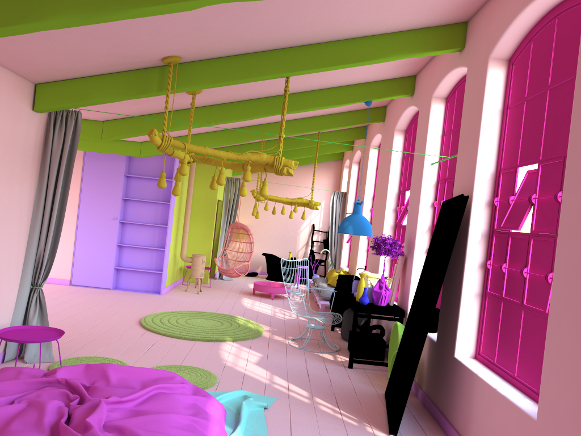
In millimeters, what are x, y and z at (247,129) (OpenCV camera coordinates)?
(-809, -1752, 9373)

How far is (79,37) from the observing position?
4.29 m

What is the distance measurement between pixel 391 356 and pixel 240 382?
6.51 feet

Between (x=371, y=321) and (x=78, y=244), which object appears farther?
(x=78, y=244)

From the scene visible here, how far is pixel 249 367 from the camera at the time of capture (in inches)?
238

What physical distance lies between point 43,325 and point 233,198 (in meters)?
8.51

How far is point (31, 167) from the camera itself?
5.42 m

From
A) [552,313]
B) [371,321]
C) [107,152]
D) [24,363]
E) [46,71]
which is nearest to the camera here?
[552,313]

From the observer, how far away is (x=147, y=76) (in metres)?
5.31

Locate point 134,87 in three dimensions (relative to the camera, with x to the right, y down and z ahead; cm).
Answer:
(-165, -144, 531)

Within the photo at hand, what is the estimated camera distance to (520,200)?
416 cm

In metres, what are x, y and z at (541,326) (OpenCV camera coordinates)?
(1.84, 0.75, 3.69)

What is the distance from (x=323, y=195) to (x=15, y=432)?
1320 cm

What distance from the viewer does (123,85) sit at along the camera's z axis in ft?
17.4

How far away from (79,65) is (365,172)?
713 cm

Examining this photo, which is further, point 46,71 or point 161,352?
point 161,352

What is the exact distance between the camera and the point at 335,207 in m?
13.8

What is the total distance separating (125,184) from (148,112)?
11.4ft

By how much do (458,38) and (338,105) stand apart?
230 centimetres

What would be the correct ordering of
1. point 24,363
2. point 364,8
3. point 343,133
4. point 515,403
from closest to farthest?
point 515,403, point 364,8, point 24,363, point 343,133

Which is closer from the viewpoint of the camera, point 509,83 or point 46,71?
point 509,83

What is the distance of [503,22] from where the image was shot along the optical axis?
443 cm

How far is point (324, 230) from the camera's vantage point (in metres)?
15.7
